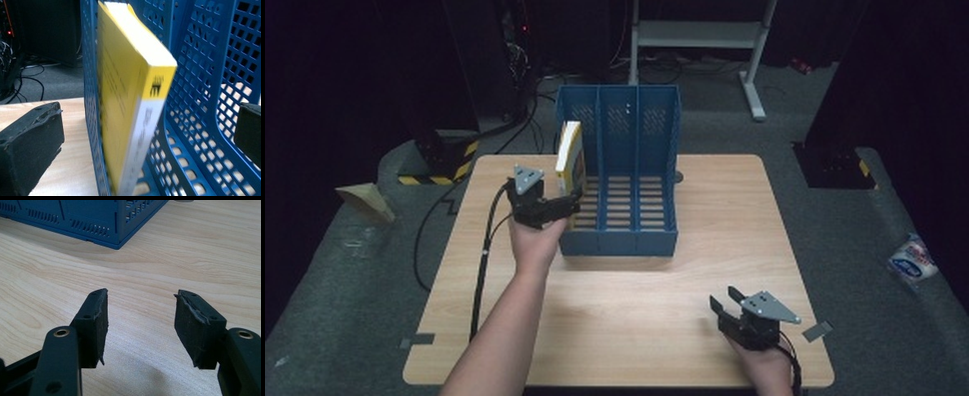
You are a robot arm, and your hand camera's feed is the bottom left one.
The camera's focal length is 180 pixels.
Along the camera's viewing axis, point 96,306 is 8.2 cm out.
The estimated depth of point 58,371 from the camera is 5.0 cm.
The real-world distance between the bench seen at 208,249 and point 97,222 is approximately 14.9 cm.
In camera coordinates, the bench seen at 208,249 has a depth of 23.8 cm.
